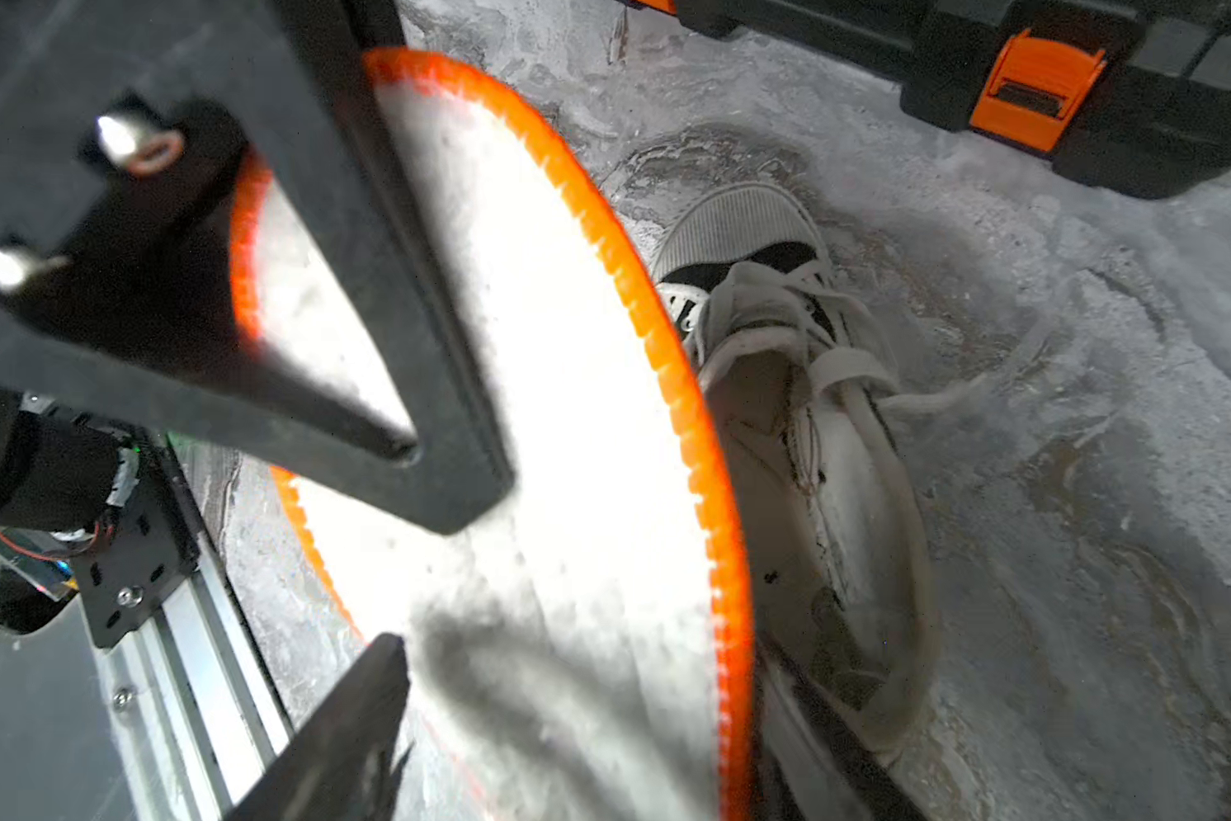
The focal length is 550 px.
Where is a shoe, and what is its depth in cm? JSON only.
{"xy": [788, 351], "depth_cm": 18.6}
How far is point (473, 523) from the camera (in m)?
0.094
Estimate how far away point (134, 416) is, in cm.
7.7
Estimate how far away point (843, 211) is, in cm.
29.6
